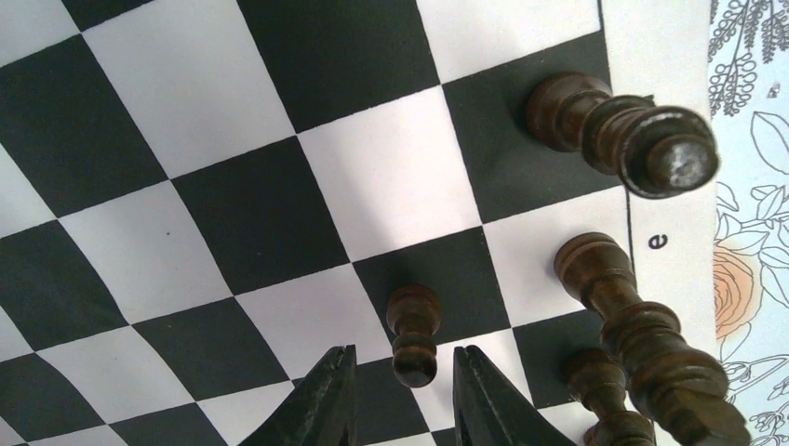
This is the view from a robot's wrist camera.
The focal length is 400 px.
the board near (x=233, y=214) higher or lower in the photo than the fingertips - higher
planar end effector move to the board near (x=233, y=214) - left by 0.046 meters and up by 0.027 meters
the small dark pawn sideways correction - right by 0.003 meters
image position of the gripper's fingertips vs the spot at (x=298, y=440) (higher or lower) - higher
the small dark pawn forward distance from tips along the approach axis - 0.015 meters
